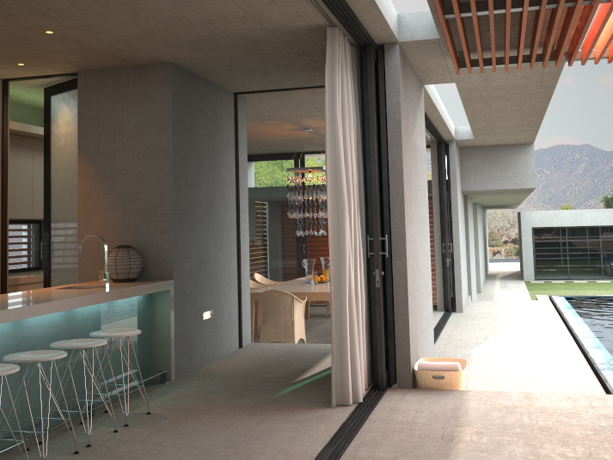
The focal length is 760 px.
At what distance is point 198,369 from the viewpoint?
24.8ft

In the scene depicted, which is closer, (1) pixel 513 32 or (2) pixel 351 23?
(2) pixel 351 23

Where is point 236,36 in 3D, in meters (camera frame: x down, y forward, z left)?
(-1.61, 6.19, 0.58)

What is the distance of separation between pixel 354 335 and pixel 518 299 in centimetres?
1788

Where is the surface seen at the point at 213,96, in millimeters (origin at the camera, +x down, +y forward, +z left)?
(-1447, 8147, 1009)

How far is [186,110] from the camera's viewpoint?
24.3 feet

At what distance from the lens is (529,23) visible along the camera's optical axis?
6.06 m

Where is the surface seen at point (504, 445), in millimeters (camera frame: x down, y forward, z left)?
(1322, 4854, -1219)

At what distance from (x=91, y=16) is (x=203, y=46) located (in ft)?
4.07

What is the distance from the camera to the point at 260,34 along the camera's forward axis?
20.2 ft

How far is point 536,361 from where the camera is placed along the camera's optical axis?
9.35m

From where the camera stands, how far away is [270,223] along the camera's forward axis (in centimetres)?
1629

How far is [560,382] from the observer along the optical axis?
8133 mm

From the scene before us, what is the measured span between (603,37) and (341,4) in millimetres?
2376

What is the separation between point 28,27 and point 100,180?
1.91 meters

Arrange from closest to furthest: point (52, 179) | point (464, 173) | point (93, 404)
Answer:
point (93, 404) < point (52, 179) < point (464, 173)

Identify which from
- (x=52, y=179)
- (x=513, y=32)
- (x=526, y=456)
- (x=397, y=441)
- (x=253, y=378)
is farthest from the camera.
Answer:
(x=52, y=179)

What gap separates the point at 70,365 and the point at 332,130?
8.69 feet

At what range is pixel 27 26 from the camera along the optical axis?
568cm

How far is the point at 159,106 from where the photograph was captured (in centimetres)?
711

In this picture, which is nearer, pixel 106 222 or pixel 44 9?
pixel 44 9

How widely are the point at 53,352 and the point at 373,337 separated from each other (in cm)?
279

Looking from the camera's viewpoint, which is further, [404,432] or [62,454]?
[404,432]
